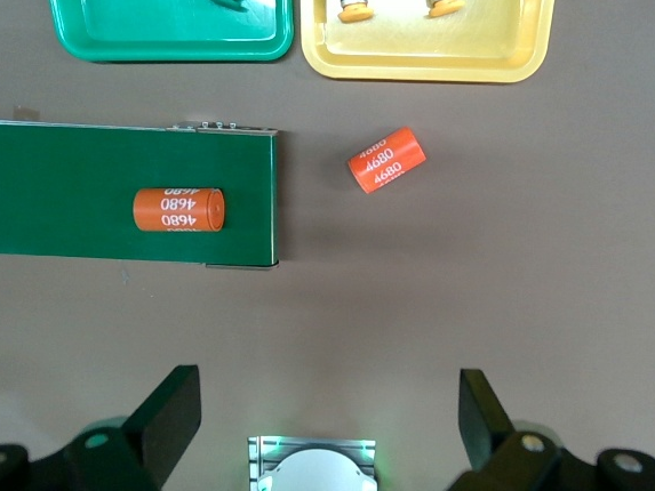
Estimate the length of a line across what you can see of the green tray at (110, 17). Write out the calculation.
Actual size ≈ 25.0 cm
Edges: (50, 2), (290, 2)
Apparent size = 290 − 50 = 240 px
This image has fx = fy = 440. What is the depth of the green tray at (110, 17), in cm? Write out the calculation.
Depth = focal length × actual size ÷ apparent size = 440 × 25.0 ÷ 240 = 45.8 cm
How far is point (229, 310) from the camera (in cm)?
60.7
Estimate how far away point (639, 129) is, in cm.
52.9
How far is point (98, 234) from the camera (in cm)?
49.3
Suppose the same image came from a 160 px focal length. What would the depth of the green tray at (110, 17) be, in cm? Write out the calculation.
Depth = focal length × actual size ÷ apparent size = 160 × 25.0 ÷ 240 = 16.7 cm
